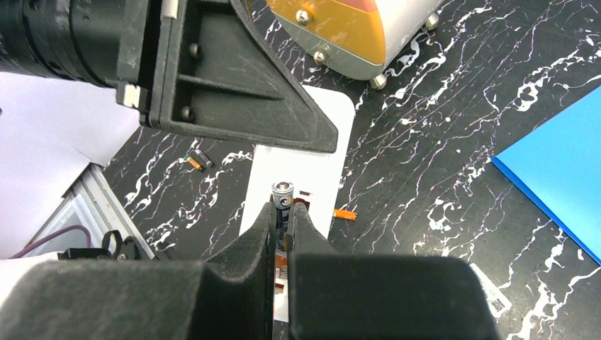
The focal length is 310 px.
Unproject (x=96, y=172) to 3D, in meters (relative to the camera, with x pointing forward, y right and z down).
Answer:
(0.650, -0.438, -0.001)

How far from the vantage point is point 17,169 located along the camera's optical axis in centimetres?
55.8

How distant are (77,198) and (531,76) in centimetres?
83.5

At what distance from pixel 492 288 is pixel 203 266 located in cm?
39.2

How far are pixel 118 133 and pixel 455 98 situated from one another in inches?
25.37

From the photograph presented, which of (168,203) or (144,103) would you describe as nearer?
(144,103)

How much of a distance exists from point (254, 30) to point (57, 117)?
59.3 centimetres

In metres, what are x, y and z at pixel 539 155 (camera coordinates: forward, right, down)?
(0.350, 0.275, -0.020)

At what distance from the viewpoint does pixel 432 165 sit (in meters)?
0.408

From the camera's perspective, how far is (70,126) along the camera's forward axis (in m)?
0.579

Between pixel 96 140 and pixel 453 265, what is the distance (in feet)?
2.444

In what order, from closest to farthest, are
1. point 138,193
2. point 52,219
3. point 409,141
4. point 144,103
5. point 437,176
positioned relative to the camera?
point 144,103
point 437,176
point 409,141
point 138,193
point 52,219

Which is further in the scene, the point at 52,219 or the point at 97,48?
the point at 52,219

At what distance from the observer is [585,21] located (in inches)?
15.78

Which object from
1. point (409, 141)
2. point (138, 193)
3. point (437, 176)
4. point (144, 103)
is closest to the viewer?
point (144, 103)

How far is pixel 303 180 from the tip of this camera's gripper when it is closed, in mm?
20

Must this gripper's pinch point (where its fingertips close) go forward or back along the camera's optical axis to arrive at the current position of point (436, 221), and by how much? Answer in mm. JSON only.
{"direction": "forward", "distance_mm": 234}

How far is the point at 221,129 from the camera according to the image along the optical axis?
0.146 metres

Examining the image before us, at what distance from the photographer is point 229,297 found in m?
0.048

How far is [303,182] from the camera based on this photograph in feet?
0.525

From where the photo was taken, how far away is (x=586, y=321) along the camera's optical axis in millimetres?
304

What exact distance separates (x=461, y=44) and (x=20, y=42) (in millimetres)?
498

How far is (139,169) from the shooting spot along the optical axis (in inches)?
23.81

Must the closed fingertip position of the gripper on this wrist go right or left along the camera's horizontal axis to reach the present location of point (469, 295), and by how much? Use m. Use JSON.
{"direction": "right", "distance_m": 0.025}

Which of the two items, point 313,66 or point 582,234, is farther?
point 313,66

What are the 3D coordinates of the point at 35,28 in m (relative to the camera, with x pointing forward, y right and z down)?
(0.148, -0.129, -0.070)

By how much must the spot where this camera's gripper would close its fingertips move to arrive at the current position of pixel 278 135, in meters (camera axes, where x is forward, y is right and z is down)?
(0.001, -0.003, -0.036)
